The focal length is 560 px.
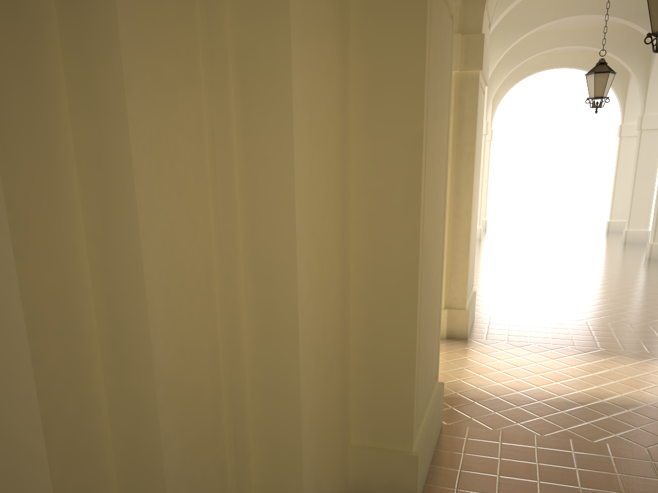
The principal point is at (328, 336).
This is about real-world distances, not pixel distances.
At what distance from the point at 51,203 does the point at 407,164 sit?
214 centimetres

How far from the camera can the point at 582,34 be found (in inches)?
692

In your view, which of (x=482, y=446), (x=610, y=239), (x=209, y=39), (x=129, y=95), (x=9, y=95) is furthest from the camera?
(x=610, y=239)

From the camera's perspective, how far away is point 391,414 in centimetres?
395

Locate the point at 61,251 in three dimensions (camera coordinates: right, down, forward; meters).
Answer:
(-1.00, -0.32, 2.11)

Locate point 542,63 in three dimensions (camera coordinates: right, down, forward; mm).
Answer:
(8131, -10398, 21415)

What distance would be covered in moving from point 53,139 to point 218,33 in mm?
932

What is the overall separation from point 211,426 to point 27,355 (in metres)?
1.00

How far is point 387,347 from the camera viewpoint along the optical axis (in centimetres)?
382

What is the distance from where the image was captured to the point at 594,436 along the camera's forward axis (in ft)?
16.8

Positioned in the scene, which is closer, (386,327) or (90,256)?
(90,256)

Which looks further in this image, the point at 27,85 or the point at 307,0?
the point at 307,0

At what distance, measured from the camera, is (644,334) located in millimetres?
8250

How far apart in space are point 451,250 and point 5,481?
21.9ft

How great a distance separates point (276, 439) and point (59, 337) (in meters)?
1.35

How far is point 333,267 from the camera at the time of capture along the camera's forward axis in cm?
337

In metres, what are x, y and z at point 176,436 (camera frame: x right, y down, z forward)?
(-0.67, 0.44, 2.49)

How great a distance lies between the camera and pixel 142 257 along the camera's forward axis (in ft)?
7.10

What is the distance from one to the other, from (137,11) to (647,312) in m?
9.68

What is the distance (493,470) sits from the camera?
4.55 meters

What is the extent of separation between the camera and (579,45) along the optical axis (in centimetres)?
1767

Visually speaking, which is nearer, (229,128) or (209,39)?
(209,39)

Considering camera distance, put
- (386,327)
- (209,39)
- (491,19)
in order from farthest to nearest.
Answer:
1. (491,19)
2. (386,327)
3. (209,39)
